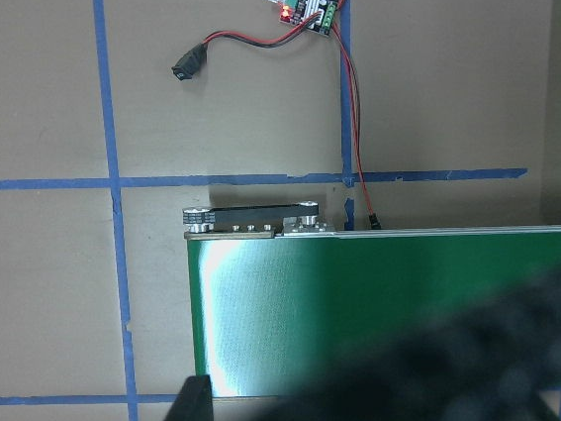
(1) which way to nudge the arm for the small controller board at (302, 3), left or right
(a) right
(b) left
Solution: (b) left
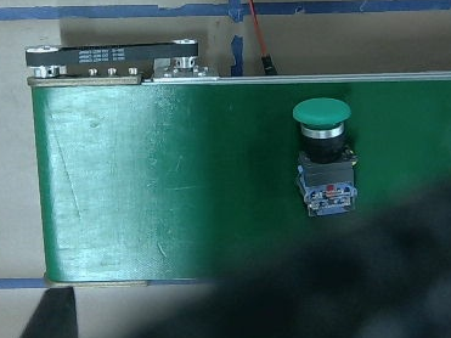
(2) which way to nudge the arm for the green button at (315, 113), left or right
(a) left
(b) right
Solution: (b) right
